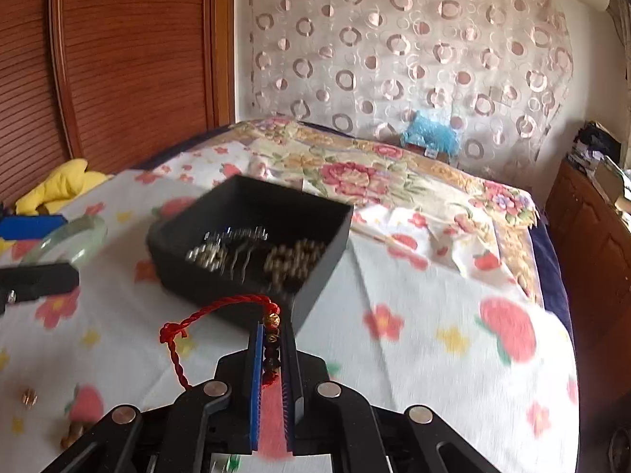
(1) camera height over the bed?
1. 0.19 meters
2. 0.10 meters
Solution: 1
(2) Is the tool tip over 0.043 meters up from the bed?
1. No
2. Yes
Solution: 2
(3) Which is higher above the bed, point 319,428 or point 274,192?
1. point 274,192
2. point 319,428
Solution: 2
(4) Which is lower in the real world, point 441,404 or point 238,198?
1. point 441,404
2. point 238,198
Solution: 1
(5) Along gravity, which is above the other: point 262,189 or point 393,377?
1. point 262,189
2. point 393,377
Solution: 1
